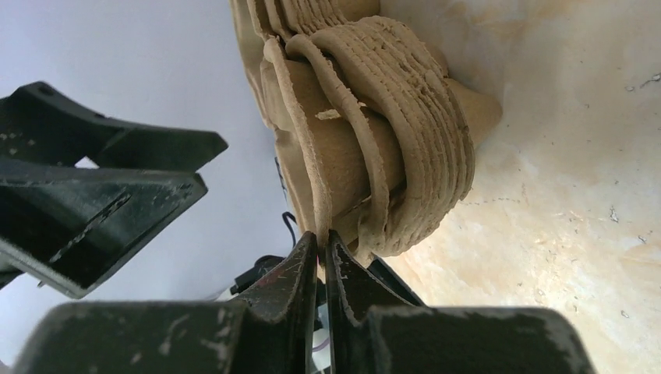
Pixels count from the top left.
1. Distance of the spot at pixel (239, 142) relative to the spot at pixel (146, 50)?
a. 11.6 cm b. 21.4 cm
b. 21.4 cm
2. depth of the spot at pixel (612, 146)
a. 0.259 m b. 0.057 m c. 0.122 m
c. 0.122 m
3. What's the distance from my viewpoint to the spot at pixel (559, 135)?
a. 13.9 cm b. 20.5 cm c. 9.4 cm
a. 13.9 cm
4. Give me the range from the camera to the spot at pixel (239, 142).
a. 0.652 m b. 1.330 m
a. 0.652 m
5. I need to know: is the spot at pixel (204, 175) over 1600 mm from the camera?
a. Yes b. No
b. No
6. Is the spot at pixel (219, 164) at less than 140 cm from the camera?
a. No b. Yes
b. Yes
